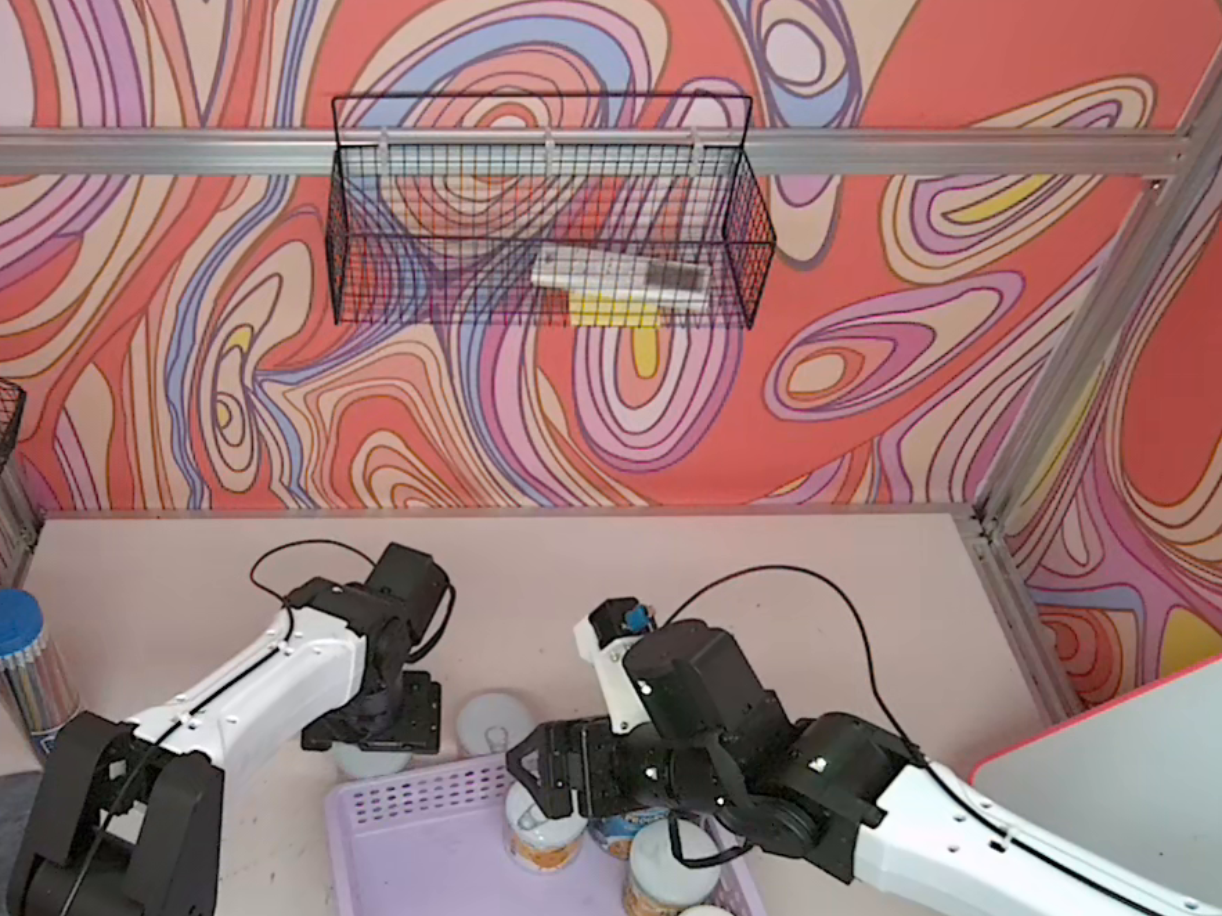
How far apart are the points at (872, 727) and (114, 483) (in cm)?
95.6
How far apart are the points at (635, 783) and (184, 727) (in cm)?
29.8
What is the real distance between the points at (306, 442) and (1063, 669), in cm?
90.0
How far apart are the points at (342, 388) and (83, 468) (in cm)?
33.7
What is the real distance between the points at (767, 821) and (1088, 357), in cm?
81.1
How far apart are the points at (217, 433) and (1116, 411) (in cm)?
96.7
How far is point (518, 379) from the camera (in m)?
1.133
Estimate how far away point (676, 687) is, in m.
0.592
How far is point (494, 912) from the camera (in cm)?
90.5
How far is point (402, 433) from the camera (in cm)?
118.7
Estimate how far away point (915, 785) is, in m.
0.536
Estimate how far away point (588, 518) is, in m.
1.267
